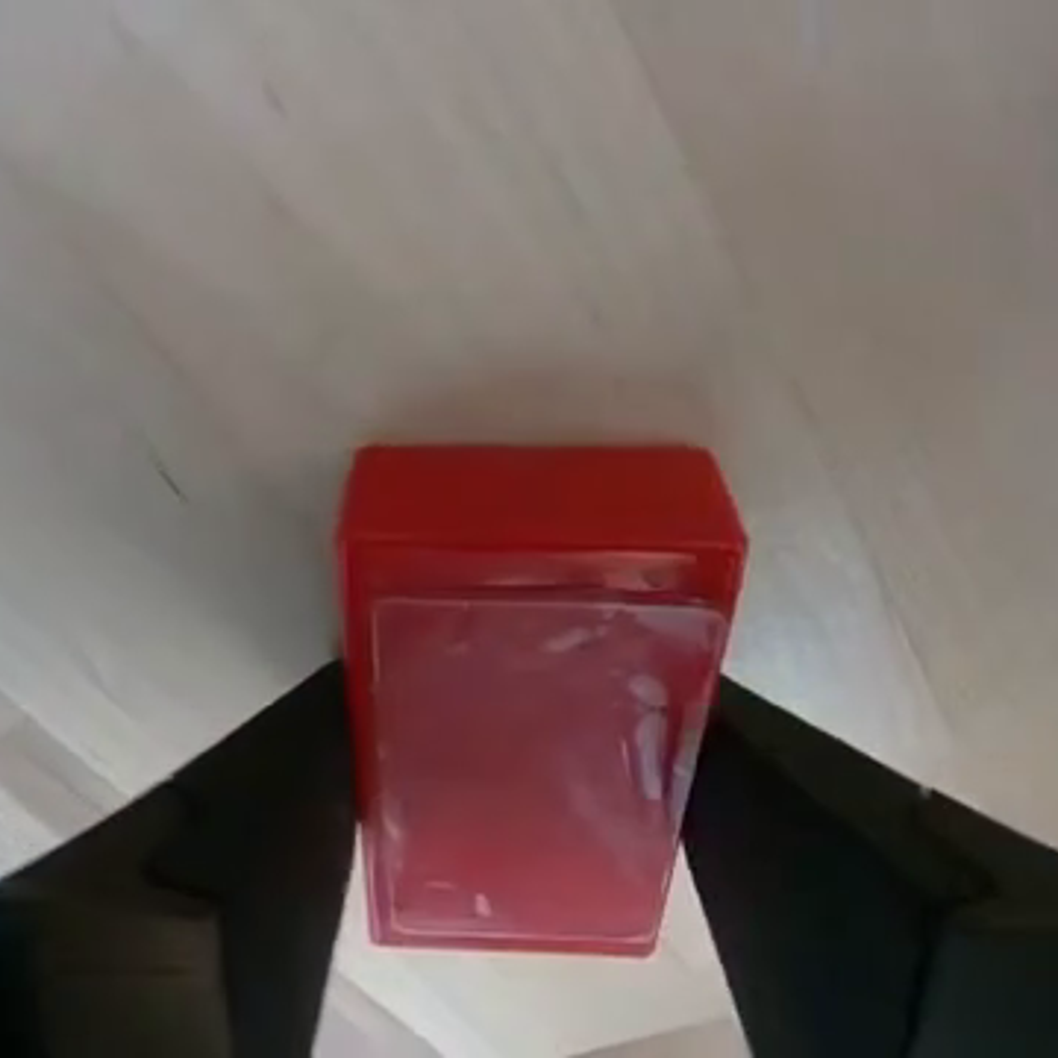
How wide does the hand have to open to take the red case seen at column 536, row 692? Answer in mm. 34
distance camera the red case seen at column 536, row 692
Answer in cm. 8.9
